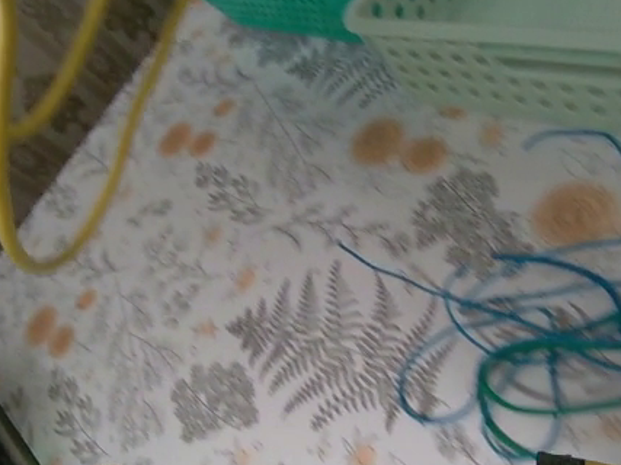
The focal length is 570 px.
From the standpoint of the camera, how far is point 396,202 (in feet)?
1.179

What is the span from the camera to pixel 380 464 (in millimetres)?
279

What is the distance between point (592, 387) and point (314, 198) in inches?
8.56

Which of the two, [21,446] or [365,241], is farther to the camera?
[21,446]

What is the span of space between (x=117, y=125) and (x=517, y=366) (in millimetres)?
479

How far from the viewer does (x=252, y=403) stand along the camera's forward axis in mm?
339

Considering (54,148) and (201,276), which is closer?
(201,276)

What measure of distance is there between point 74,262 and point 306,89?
25.6cm

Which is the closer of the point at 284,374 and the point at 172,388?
the point at 284,374

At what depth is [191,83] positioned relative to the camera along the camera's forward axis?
0.563 m

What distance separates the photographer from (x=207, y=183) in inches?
18.53

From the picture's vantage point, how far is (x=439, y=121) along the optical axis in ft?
1.228

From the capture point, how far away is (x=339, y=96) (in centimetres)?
43.8

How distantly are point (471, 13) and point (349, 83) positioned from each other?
9.9 centimetres

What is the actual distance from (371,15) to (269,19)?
0.576 ft

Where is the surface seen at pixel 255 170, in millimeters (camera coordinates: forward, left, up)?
(447, 42, 47)

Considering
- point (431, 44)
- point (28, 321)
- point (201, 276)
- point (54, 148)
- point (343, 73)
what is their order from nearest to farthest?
1. point (431, 44)
2. point (201, 276)
3. point (343, 73)
4. point (28, 321)
5. point (54, 148)

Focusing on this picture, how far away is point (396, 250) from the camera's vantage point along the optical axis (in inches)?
13.40

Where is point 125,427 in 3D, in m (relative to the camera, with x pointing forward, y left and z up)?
(0.383, 0.126, -0.134)

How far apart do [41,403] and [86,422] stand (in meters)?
0.063

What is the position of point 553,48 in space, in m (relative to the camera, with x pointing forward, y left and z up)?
(0.251, -0.107, 0.081)

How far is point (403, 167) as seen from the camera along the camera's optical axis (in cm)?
37.0

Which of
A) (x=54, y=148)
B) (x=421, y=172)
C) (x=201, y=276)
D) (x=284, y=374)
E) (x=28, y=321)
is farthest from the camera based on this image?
(x=54, y=148)
